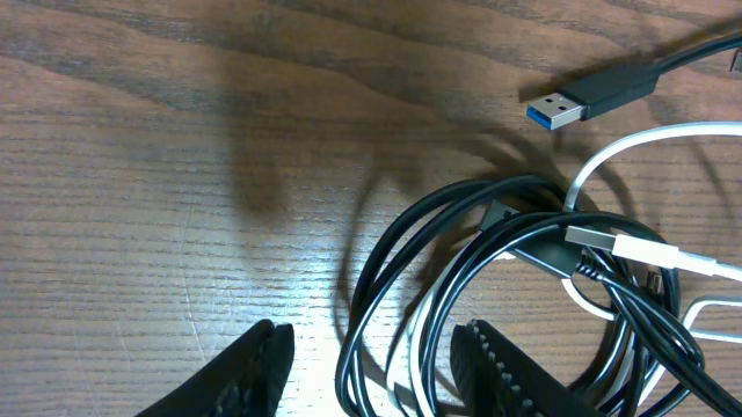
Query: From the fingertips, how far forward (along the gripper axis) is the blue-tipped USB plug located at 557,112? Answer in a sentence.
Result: It's 4.8 cm.
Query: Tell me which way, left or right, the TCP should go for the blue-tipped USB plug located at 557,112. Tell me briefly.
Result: Right, as far as I can tell.
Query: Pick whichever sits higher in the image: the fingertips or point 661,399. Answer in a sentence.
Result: In the image, the fingertips appear higher than point 661,399.
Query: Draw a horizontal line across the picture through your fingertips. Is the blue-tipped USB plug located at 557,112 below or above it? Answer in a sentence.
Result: The blue-tipped USB plug located at 557,112 appears above the fingertips in the picture.
